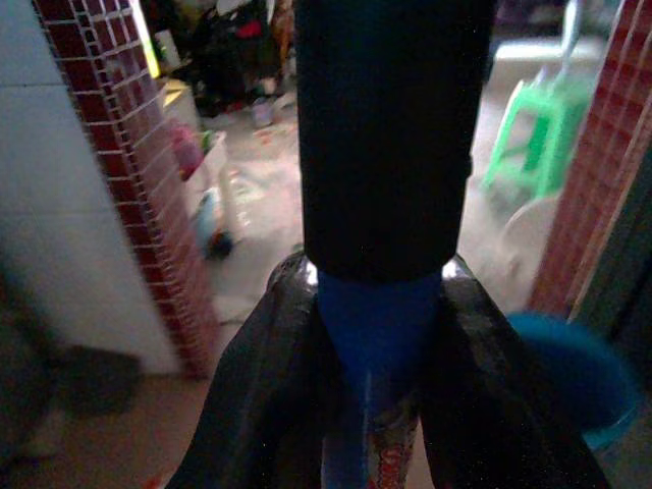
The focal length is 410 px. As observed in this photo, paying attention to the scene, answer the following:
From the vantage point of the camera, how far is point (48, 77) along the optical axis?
632 mm

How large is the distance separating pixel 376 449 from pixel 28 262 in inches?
39.91

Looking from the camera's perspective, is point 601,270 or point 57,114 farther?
point 601,270

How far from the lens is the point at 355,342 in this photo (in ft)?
0.22

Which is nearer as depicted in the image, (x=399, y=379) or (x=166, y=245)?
(x=399, y=379)

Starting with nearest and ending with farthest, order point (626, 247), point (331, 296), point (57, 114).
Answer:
point (331, 296) → point (57, 114) → point (626, 247)

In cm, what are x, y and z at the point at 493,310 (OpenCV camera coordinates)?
(2.9, 1.2, 7.1)

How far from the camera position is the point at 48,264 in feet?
2.87

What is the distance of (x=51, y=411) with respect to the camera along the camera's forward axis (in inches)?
36.90

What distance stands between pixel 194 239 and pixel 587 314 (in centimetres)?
91.2

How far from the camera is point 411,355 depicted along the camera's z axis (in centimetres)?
7.0

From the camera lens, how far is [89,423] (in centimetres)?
96.5

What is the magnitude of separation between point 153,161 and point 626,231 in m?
0.91

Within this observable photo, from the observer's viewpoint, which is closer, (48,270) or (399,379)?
(399,379)

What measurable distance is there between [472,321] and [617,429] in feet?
2.74

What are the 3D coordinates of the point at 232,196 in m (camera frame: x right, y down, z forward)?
(-0.324, -0.156, 1.456)

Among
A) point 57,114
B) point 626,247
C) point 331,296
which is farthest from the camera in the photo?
point 626,247

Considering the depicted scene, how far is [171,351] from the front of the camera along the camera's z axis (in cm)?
101.1

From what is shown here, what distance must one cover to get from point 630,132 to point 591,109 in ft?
0.45

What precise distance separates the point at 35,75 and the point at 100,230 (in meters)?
0.29

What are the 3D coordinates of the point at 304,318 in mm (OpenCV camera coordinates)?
(-3, 12, 67)

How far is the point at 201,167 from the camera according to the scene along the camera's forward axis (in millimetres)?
1141

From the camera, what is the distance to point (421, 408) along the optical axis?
7.9 centimetres
